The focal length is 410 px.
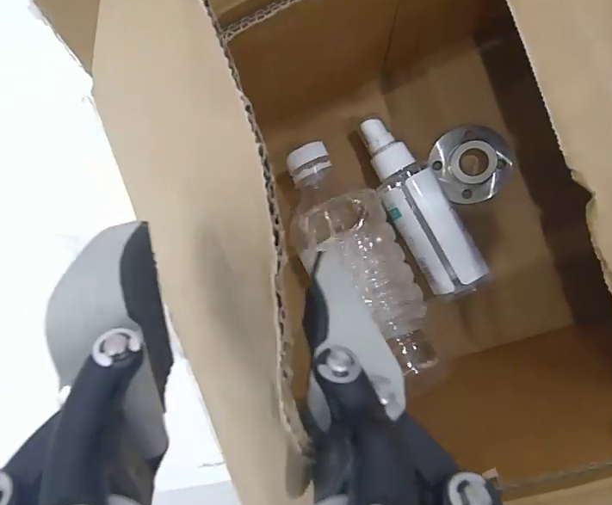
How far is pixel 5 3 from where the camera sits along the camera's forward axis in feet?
1.157

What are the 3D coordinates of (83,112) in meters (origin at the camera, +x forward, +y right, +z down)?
(0.353, -0.203, -0.131)

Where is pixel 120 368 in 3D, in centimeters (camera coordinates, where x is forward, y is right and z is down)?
(7.9, -3.8, 2.4)

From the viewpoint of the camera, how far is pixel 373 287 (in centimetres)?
29.4

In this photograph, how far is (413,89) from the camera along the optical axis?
33.0cm

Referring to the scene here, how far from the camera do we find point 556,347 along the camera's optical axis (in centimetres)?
29.5

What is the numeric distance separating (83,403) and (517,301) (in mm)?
326

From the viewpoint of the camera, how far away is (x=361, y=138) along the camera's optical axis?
334 millimetres

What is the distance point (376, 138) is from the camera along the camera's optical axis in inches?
12.25

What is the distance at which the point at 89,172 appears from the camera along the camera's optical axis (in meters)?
0.355

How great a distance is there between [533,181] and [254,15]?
0.790 ft

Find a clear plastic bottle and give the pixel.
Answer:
[360, 262]

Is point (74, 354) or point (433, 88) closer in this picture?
point (74, 354)

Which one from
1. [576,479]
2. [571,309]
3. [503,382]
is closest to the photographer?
[576,479]

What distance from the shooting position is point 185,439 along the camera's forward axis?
35.9 centimetres

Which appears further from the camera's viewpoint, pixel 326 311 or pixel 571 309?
pixel 571 309

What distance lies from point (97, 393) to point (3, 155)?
0.406 metres

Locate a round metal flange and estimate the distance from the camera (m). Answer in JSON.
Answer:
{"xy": [472, 163], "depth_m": 0.324}

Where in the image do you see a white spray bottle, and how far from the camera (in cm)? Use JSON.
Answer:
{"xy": [429, 219], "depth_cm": 29.4}

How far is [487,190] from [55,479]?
12.79 inches
